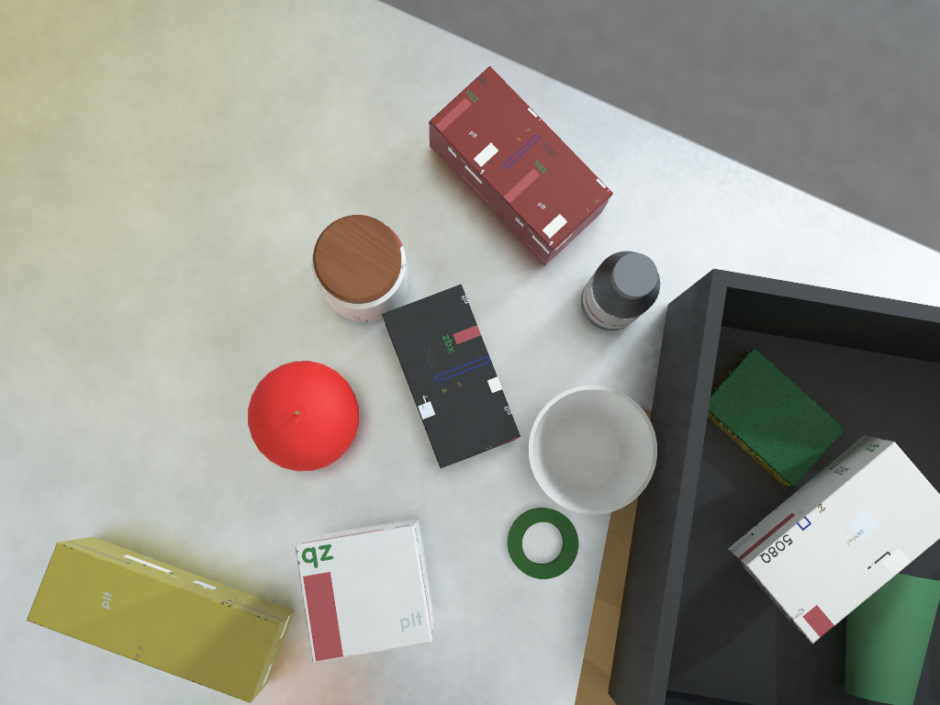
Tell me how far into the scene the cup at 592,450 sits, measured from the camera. ~0.992 m
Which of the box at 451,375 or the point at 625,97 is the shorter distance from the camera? The box at 451,375
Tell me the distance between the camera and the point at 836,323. ~0.906 m
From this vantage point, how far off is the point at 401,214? ~1.011 m
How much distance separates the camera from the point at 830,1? ~1.195 m
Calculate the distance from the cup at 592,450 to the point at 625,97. ~0.805 m
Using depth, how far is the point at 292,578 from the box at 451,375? ~0.205 m
